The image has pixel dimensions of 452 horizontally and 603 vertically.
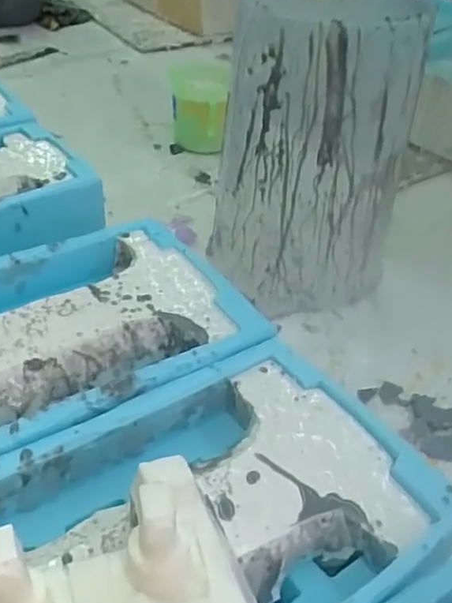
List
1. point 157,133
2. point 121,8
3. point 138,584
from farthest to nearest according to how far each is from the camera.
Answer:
point 121,8, point 157,133, point 138,584

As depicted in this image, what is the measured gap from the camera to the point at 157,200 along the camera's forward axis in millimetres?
750

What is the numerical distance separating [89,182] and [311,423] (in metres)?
0.320

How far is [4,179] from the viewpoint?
0.559 meters

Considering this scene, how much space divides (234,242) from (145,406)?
11.40 inches

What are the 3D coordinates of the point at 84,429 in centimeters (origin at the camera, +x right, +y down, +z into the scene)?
(-7.7, 7.0, 32.7)

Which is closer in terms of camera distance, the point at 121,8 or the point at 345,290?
the point at 345,290

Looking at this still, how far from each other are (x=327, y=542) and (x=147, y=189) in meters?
0.554

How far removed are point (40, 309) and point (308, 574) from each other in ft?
0.762

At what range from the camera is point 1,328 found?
38.0cm

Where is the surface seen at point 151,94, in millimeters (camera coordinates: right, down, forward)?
(-121, -336, 984)

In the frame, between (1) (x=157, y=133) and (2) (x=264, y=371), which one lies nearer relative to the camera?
(2) (x=264, y=371)

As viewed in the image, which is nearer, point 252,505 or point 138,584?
point 138,584

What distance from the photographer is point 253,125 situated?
20.48 inches

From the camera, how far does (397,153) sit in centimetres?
53.6

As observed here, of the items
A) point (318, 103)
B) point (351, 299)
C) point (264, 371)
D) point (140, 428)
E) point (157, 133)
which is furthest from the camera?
point (157, 133)

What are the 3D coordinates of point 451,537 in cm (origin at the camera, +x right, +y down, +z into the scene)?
(10.8, 11.4, 29.2)

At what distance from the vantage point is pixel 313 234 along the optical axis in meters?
0.553

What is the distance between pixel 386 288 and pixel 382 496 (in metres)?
0.488

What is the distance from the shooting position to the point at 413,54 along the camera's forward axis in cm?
48.0

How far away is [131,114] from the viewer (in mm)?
964

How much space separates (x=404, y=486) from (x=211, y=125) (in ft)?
2.019

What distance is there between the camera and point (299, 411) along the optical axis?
1.169 feet
